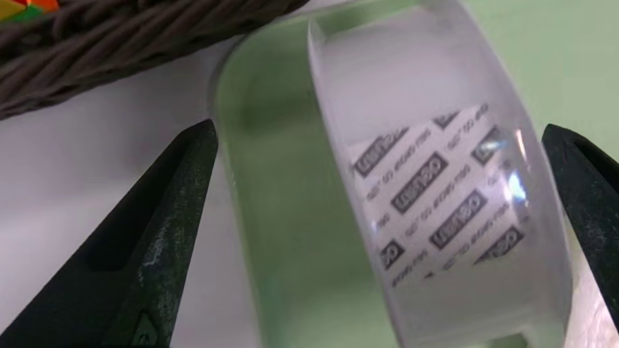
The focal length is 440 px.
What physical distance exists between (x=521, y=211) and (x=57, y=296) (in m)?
0.082

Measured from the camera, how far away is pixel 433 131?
0.273 feet

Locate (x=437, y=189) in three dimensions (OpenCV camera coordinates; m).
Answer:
(0.025, 0.003, 0.083)

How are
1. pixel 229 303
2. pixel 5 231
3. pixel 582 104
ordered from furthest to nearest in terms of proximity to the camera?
pixel 5 231
pixel 229 303
pixel 582 104

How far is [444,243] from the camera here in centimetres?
8.5

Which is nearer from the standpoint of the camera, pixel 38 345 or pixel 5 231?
pixel 38 345

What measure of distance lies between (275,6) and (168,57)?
0.108 meters

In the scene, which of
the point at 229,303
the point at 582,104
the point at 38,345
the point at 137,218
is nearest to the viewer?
the point at 38,345

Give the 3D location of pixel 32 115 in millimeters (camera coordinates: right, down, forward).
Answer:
(-133, -29, 219)

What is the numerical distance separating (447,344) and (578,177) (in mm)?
49

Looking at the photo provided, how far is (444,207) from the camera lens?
83 mm

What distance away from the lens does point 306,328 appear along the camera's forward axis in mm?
187

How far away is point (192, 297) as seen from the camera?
0.655ft

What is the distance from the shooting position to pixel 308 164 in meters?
0.191

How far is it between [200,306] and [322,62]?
0.140 meters

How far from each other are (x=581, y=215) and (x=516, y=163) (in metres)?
0.031

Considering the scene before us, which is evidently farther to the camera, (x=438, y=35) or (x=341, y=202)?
(x=341, y=202)

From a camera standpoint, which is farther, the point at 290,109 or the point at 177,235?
the point at 290,109

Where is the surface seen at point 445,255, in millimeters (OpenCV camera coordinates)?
(27, 16, 85)

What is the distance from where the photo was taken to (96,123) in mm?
212

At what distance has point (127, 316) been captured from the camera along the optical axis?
7.2 cm

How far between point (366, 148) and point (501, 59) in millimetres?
123

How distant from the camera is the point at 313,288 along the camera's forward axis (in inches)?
7.39
